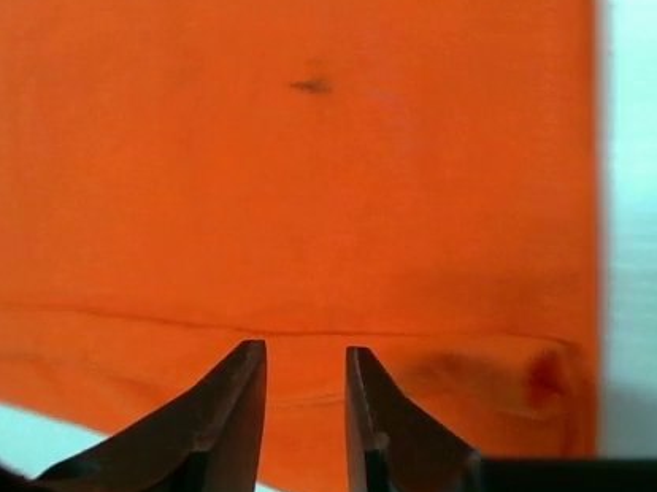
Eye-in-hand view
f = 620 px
What is the depth value of the surface at (132, 413)?
a) 0.323 m
b) 0.162 m
a)

Compute the depth of the surface at (624, 92) in camera coordinates.
a) 0.360 m
b) 0.250 m
c) 0.173 m
c)

how far away is the surface at (169, 453) from the camera in this shot
a) 0.082 m
b) 0.041 m
a)

